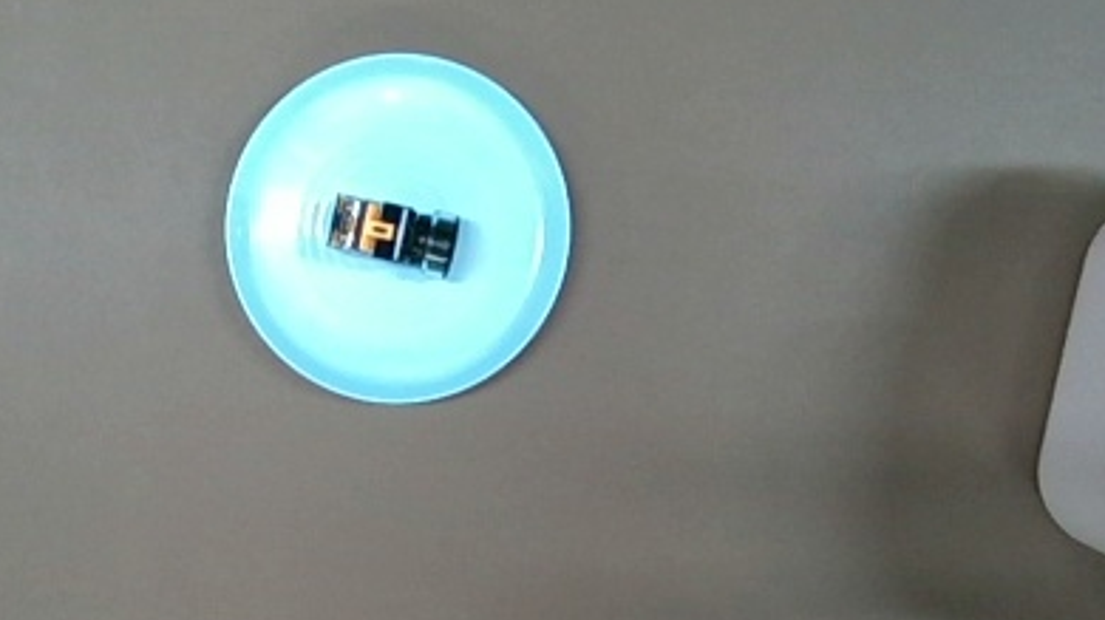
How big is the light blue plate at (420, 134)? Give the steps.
True span ≈ 18.5 cm
Edge pixels: (398, 55), (398, 403)
Span in pixels = 403 - 55 = 348 px
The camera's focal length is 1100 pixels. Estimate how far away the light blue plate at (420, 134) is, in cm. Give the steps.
Depth = focal length × true span / span in pixels = 1100 × 18.5 / 348 = 58.5 cm
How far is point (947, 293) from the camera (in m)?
0.60
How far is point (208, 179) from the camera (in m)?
0.61
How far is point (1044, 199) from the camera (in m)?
0.59
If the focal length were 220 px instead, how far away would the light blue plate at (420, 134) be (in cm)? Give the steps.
Depth = focal length × true span / span in pixels = 220 × 18.5 / 348 = 11.7 cm
